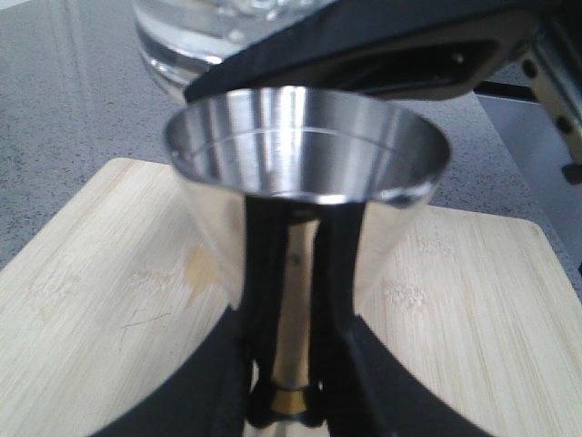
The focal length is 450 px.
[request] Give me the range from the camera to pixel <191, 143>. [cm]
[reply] 8.0
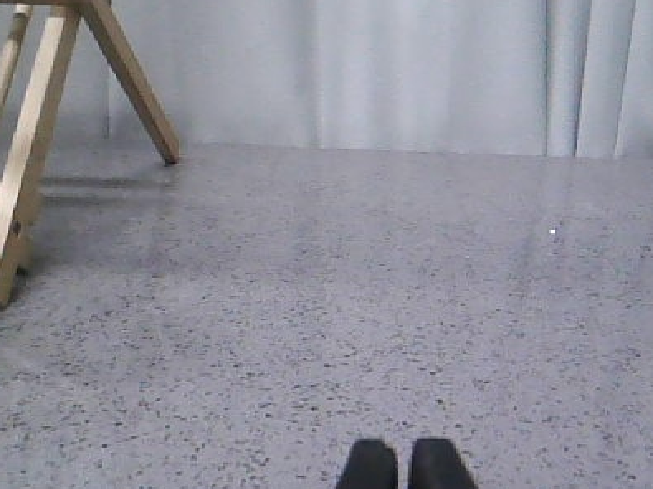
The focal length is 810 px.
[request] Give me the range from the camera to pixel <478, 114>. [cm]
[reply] 68.4
